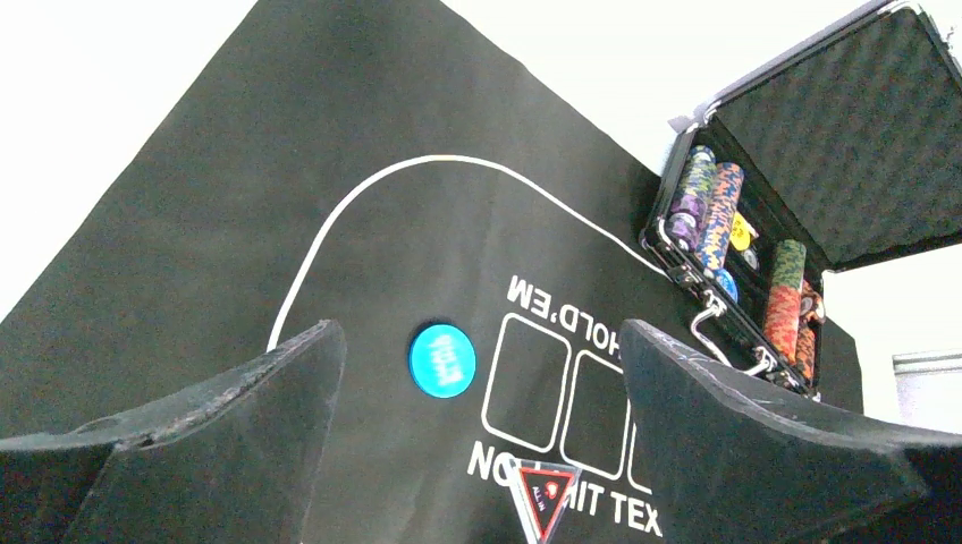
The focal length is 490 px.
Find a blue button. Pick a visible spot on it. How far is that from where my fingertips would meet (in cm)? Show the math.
Where the fingertips would meet: at (476, 331), depth ≈ 14.9 cm
Blue button: at (442, 350), depth ≈ 33.9 cm
Forward = object depth - fingertip depth = 33.9 - 14.9 = 19.0 cm
Right of the fingertips ≈ -2.6 cm
Down from the fingertips ≈ 3.6 cm
Straight-line distance = √(forward² + right² + down²) = √(19.0² + (-2.6)² + 3.6²) = 19.5 cm
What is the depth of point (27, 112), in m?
0.25
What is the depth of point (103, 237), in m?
0.25
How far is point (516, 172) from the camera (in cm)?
43.6
